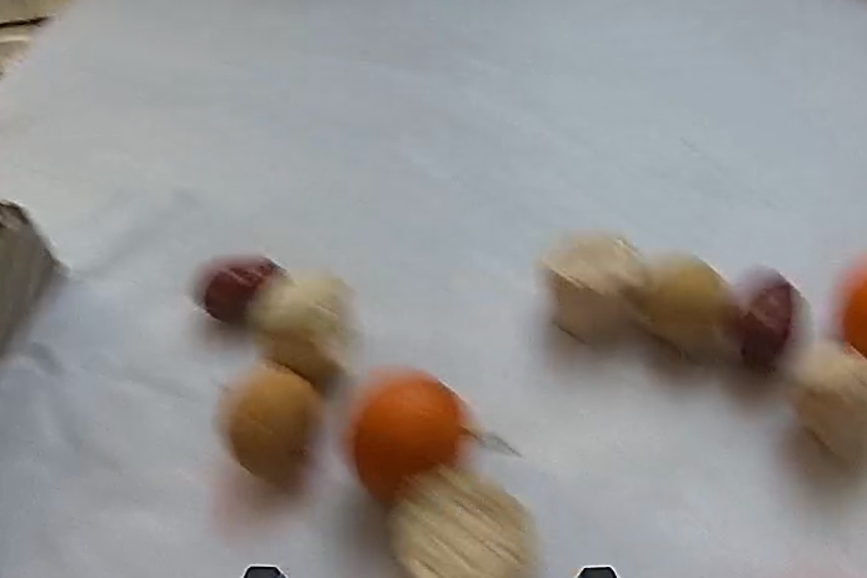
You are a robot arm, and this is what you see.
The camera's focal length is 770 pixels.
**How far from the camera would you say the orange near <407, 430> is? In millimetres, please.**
181 millimetres.

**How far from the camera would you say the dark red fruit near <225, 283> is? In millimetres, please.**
237 millimetres.

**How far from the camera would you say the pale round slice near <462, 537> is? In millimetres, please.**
173 millimetres.

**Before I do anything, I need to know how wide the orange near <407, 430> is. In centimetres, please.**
3.0 centimetres.

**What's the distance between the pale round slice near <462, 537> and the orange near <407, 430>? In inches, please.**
1.1 inches.

